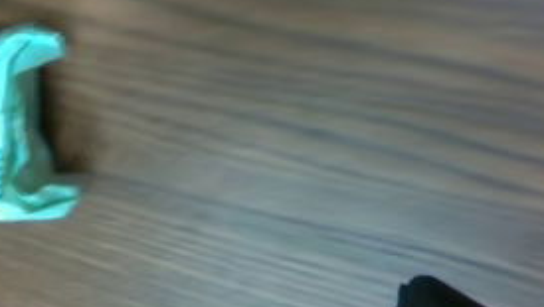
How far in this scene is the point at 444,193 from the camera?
0.216m

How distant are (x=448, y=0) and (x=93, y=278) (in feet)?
0.549

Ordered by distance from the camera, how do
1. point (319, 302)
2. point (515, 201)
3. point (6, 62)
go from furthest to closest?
point (319, 302)
point (515, 201)
point (6, 62)

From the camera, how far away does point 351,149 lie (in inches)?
8.46

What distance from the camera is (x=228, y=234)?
23.8 cm

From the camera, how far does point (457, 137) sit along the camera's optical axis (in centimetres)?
20.7

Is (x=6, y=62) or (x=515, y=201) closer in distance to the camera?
(x=6, y=62)

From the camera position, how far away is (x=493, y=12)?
190 millimetres

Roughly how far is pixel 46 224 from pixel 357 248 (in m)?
0.120

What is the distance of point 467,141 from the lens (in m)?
0.207

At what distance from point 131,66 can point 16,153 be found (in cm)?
4.9

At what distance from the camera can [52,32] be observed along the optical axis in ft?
0.707

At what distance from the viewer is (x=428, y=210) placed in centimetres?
21.9

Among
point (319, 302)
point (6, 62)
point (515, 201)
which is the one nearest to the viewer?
point (6, 62)

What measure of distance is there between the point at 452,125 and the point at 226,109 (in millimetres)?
68

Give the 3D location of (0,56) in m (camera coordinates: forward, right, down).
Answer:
(0.192, -0.086, -0.030)

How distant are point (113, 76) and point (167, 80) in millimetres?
20

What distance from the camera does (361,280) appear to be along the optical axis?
23.5 cm

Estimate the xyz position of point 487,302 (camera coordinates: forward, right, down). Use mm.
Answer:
(229, 65, 45)

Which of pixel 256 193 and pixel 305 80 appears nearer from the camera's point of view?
pixel 305 80

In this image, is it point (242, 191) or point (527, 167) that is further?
point (242, 191)

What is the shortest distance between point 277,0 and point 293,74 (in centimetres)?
2.4

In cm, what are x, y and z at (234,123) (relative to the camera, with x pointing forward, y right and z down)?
(21.8, -1.3, -1.0)
